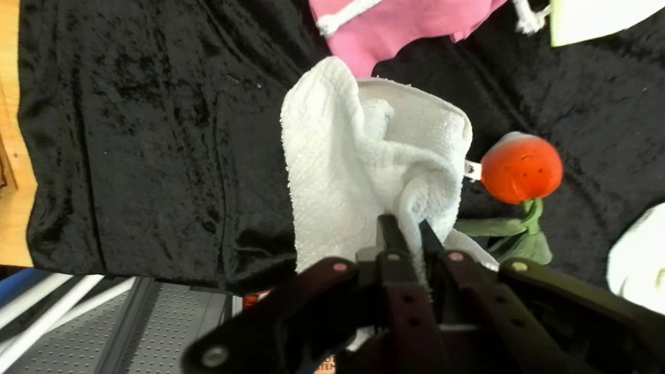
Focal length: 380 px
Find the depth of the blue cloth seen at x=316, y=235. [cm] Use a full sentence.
I can't spot any blue cloth.
Where in the image can you see a white cloth?
x=332, y=172
From where the camera stands, is the spot at x=381, y=260 or the spot at x=102, y=144 closer? Use a full sentence.
Of the spot at x=381, y=260 and the spot at x=102, y=144, nearest the camera position is the spot at x=381, y=260.
